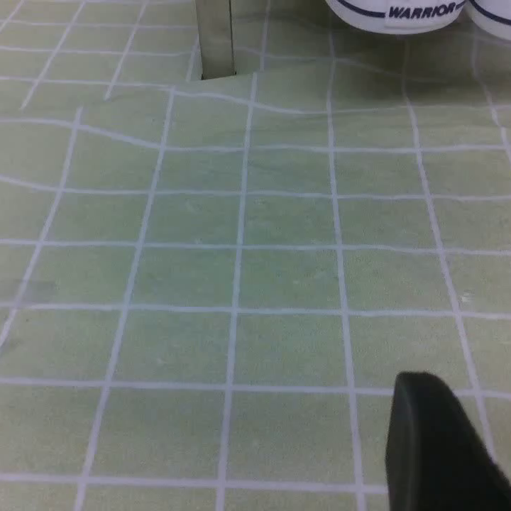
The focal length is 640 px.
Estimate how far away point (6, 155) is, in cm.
35.3
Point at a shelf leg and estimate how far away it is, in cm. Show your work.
Position in the image: (215, 39)
Edges: (198, 40), (233, 37)
Span in pixels = √((233 - 198)² + (40 - 37)²) = 35 px
Real span ≈ 2.1 cm
Depth = focal length · real span / span in pixels = 640 · 2.1 / 35 = 38.4 cm
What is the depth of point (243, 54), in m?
0.422
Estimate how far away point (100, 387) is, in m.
0.252
